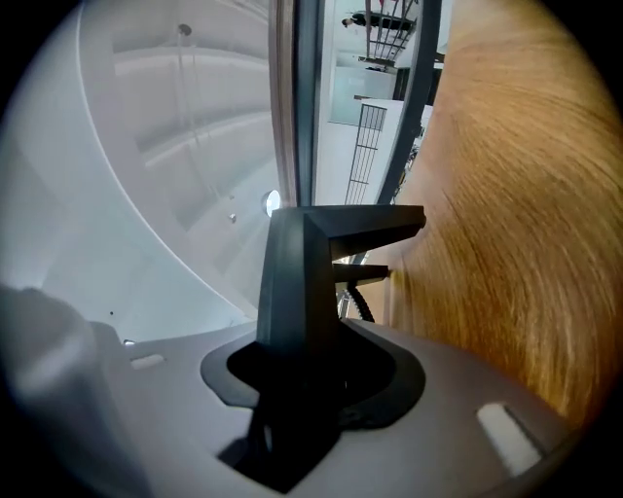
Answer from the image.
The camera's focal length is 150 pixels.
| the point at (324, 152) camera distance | 5.24 metres |
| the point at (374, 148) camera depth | 4.39 metres |
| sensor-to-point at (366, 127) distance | 4.01 metres |
